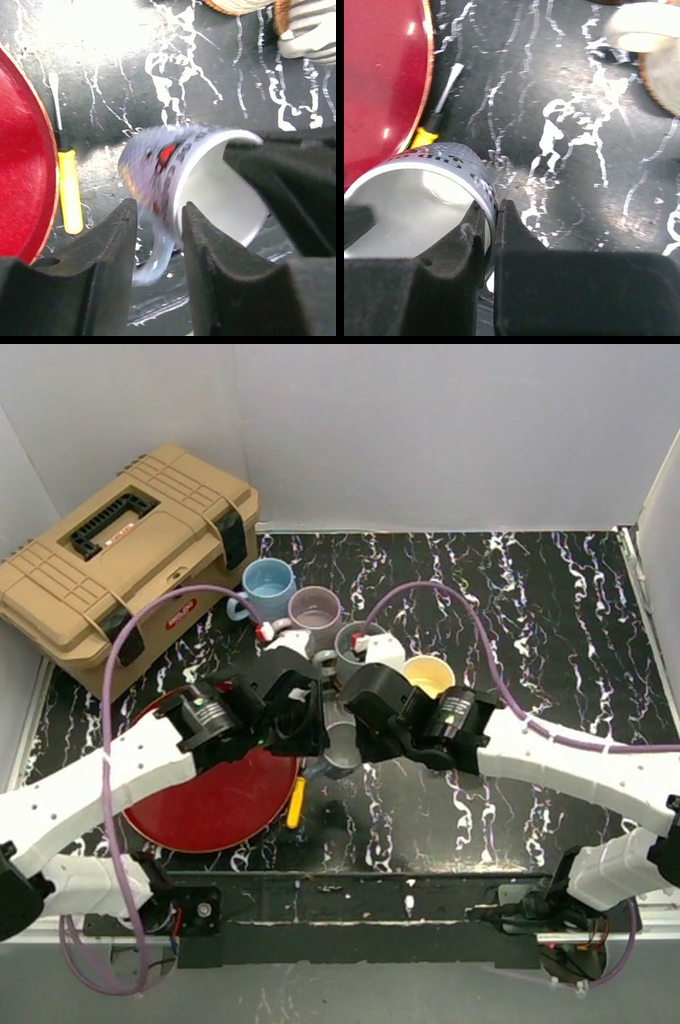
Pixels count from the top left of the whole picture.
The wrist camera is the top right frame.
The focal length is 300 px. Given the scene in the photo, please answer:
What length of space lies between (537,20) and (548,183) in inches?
5.68

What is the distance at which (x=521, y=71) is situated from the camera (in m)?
0.272

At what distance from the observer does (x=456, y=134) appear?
0.291 meters

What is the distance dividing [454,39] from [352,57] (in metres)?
0.103

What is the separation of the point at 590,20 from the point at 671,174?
149 millimetres

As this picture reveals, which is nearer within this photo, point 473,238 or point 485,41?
point 473,238

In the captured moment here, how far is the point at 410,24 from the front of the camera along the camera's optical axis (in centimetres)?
27.5

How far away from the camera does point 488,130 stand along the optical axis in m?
0.286

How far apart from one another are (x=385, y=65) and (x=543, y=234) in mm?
221

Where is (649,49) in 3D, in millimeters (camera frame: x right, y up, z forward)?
(101, 87, 223)

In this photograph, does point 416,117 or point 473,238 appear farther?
point 416,117

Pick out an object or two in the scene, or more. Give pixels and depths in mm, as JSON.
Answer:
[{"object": "pale grey mug", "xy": [422, 189], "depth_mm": 178}]

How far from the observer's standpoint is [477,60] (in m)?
0.276

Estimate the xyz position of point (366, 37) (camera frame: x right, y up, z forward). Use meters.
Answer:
(-0.137, 0.123, 0.284)

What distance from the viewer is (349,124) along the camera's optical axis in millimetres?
302

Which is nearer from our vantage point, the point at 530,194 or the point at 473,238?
the point at 473,238

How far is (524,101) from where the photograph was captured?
27.6cm

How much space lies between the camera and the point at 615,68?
25.9 centimetres
